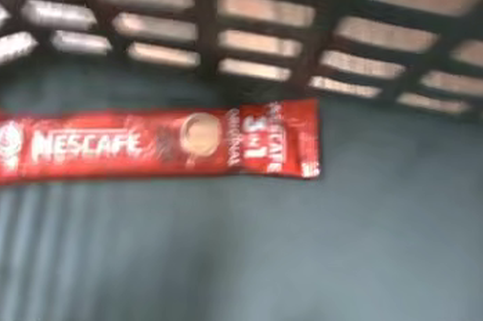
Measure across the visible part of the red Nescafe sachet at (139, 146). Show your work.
Actual span ≈ 2.8 cm
Endpoints: (138, 112), (140, 177)
Apparent span = √((140 - 138)² + (177 - 112)²) = 65 px
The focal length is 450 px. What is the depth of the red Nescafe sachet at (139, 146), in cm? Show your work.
Depth = focal length · actual span / apparent span = 450 · 2.8 / 65 = 19.4 cm
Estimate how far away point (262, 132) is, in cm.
19.8
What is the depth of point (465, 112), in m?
0.187
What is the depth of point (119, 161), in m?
0.192
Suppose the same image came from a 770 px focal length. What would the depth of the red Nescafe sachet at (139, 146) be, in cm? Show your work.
Depth = focal length · actual span / apparent span = 770 · 2.8 / 65 = 33.2 cm
